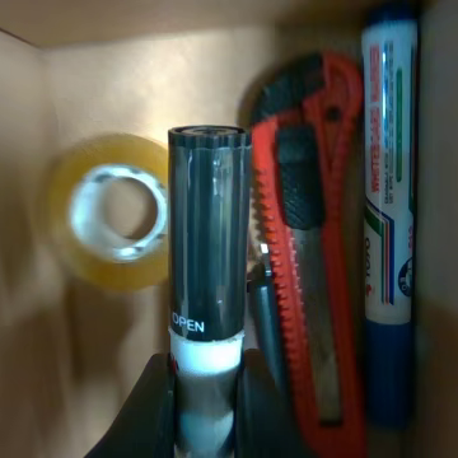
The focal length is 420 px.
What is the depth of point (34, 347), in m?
0.15
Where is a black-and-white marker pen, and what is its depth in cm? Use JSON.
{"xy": [211, 148], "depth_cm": 6.6}
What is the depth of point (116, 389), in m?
0.17
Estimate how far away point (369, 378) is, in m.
0.14
